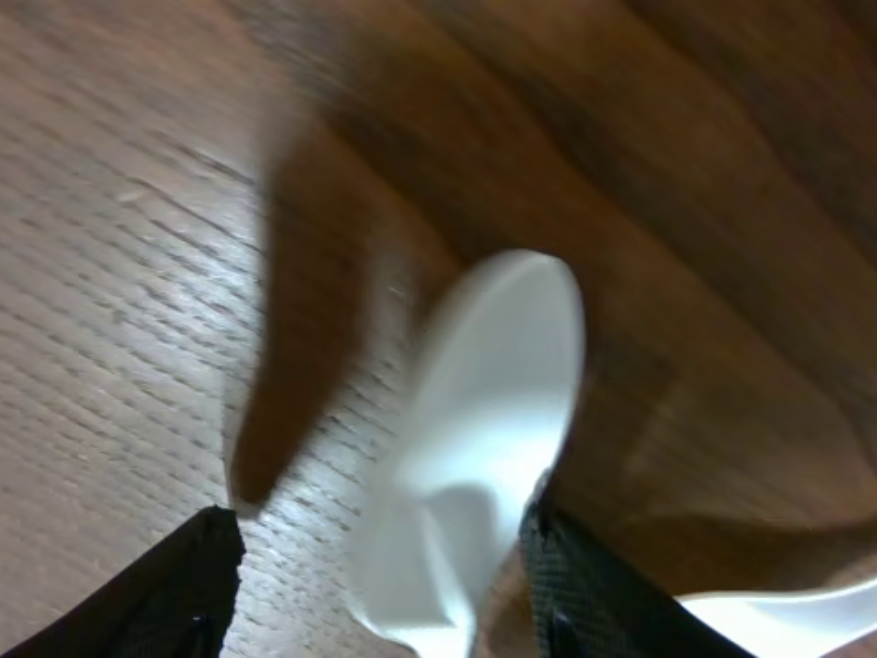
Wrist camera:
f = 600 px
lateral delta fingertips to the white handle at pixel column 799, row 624 Right by 72 mm
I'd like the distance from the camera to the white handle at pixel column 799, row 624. 98 mm
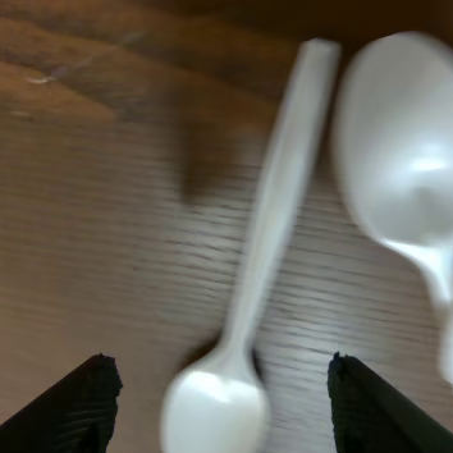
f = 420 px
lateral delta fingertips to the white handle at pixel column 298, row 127 Right by 23 mm
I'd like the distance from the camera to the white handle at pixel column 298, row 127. 117 mm
